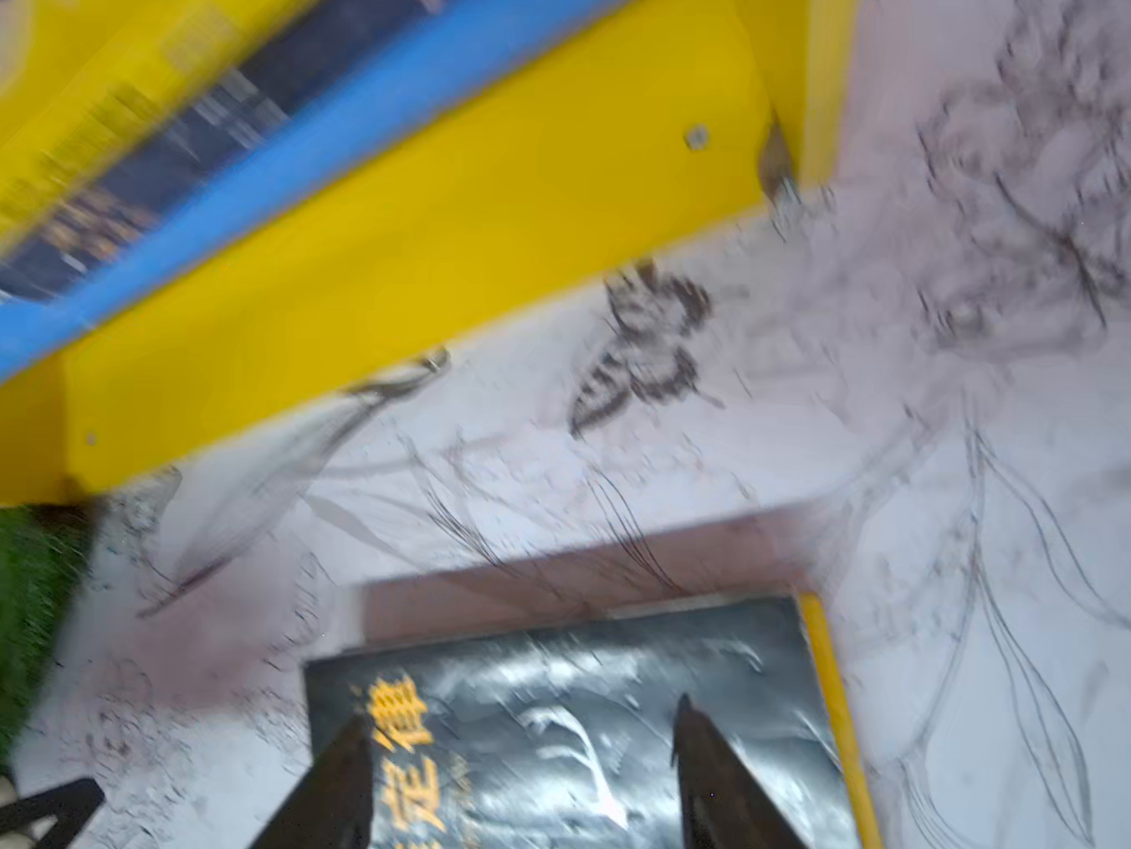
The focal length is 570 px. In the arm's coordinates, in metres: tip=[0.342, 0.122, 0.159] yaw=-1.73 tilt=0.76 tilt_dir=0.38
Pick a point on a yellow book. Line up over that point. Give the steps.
Yellow book: pixel (25, 48)
Where the gripper would land: (662, 630)
Gap right in the image ≈ -0.100 m
Gap up in the image ≈ 0.132 m
Image right, in the arm's axes = (cos(yaw), sin(yaw)) = (cos(-1.73), sin(-1.73)) = (-0.159, -0.987)
Image up, in the arm's axes = (-sin(yaw), cos(yaw)) = (0.987, -0.159)
Move = gap right * image right + gap up * image up = -0.100 * (-0.159, -0.987) + 0.132 * (0.987, -0.159) = (0.146, 0.078) m
Goal = tip + move = (0.342, 0.122) + (0.146, 0.078) = (0.488, 0.200) m
Length of the move = sqrt(0.146^2 + 0.078^2) = 0.166 m
Lined up to begin with (within 0.02 m)? 0.166 >= 0.02, so no
